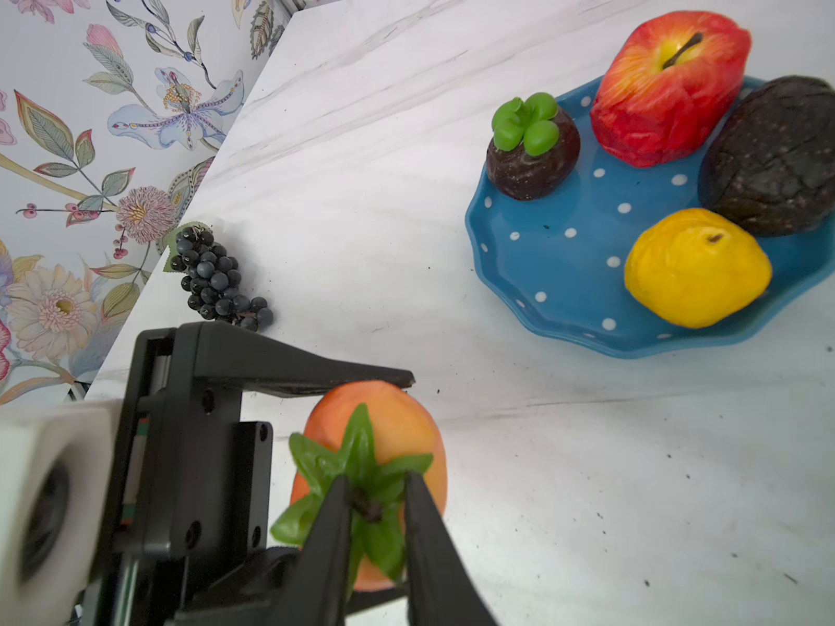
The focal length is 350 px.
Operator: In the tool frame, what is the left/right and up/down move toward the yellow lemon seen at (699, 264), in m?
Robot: right 0.152 meters and up 0.028 meters
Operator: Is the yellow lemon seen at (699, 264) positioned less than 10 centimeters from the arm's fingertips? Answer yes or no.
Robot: no
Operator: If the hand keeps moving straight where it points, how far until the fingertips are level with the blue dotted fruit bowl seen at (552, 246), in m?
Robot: 0.183 meters
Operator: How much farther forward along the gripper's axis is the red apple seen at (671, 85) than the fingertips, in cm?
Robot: 15.4 centimeters
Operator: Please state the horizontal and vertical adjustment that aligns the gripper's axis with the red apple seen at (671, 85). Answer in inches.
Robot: right 6.2 inches and up 3.9 inches
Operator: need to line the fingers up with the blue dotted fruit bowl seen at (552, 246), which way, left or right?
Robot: right
